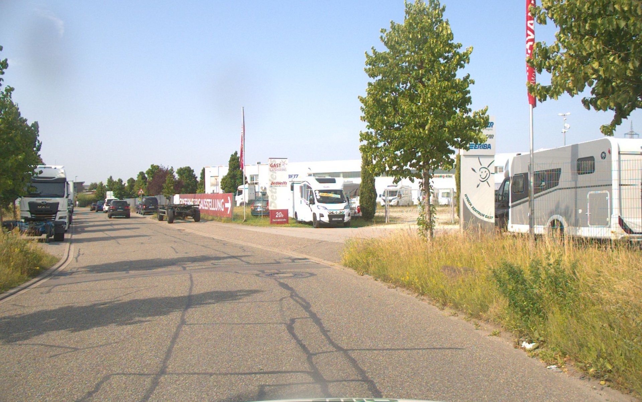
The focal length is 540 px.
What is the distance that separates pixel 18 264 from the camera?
11.9m

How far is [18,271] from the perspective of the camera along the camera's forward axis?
11910mm

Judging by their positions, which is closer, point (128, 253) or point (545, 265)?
point (545, 265)

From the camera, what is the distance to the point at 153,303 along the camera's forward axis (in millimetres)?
8604

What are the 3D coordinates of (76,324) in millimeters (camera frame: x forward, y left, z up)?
(7215, 3339, -1611)

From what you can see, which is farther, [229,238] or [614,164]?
[229,238]

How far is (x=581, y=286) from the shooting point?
5517mm

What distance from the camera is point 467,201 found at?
17.4 m

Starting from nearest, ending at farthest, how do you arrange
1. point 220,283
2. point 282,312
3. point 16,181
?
point 282,312, point 220,283, point 16,181

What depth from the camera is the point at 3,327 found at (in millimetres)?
7364

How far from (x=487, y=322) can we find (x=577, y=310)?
1.31 meters

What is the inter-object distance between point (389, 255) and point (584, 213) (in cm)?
645

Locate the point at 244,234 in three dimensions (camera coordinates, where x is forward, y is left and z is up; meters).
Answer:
(27.04, 4.09, -1.76)

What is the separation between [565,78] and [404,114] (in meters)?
6.25

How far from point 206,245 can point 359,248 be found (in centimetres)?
1019

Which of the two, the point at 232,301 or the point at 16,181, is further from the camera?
the point at 16,181

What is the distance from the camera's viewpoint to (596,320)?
5.04 meters

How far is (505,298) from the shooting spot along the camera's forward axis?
635cm

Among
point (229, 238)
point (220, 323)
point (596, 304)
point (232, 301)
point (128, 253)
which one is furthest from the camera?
point (229, 238)

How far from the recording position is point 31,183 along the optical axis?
1290 centimetres

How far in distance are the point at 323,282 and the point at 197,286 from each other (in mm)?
2412

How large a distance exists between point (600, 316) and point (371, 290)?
4.81 metres

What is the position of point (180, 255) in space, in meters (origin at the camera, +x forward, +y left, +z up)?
(16.82, 4.55, -1.71)
